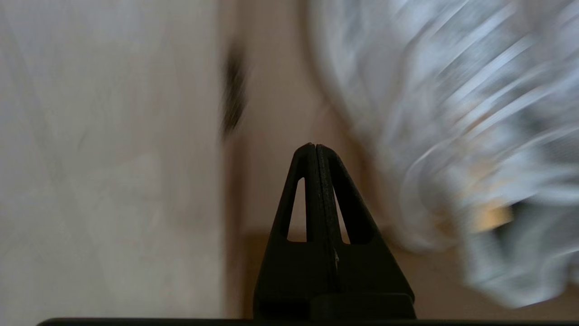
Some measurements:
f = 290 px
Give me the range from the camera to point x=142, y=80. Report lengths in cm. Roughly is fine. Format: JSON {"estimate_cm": 21}
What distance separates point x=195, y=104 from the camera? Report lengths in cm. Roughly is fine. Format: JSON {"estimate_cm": 23}
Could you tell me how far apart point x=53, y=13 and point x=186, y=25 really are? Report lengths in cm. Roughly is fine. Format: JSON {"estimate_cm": 9}
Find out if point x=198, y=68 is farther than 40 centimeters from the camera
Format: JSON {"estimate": false}
